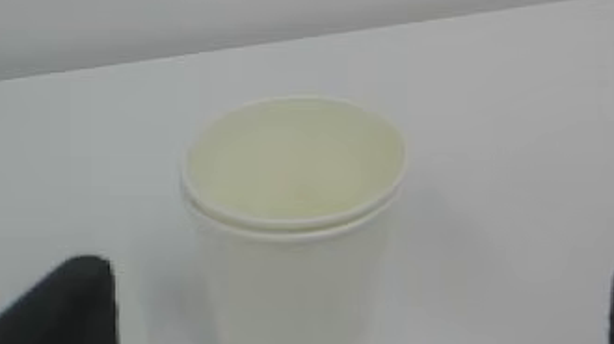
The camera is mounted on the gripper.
lateral gap to the paper cup located at column 294, row 261 ... 0.7 in left
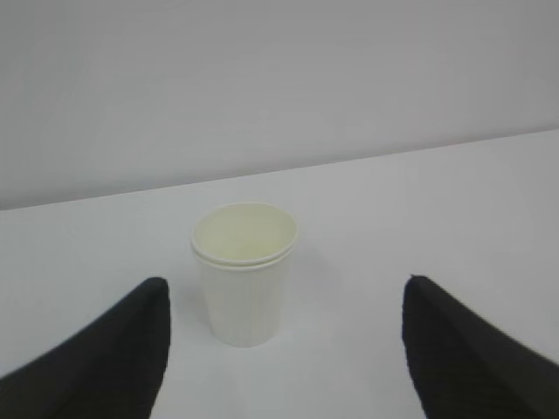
lateral gap to the paper cup located at column 244, row 271 ... 1.0 in left
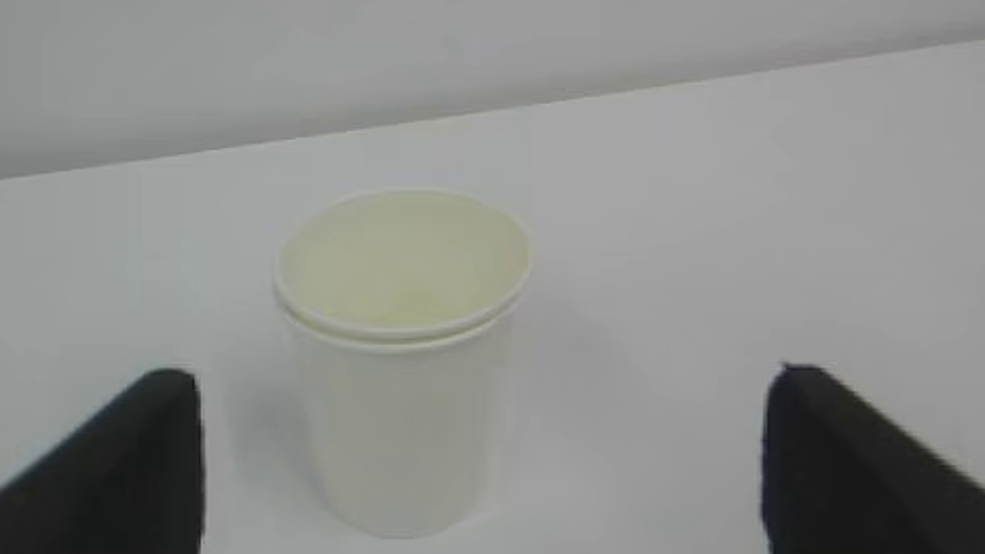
lateral gap to the paper cup located at column 404, row 360 ... 0.7 in left
